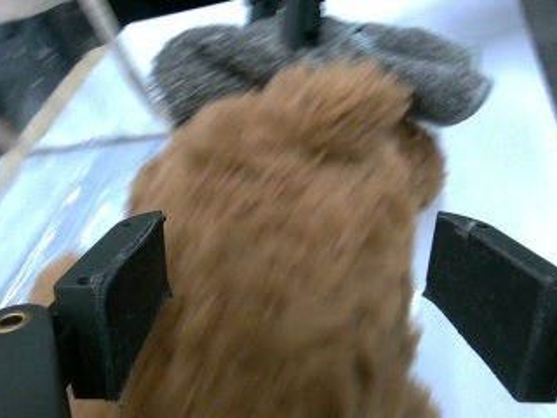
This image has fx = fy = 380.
1. How far into the scene is the grey garment at (402,56), counting from the camera (cm)?
18.0 centimetres.
2. Identify whichever of pixel (530,391) and pixel (550,72) lies farther from the camera.
Pixel (550,72).
3. Checking: how far is pixel (550,72) from the grey garment at (402,56) (cm)?
129.3 centimetres.
4. farther from camera: pixel (477,87) or pixel (477,284)?
Pixel (477,87).
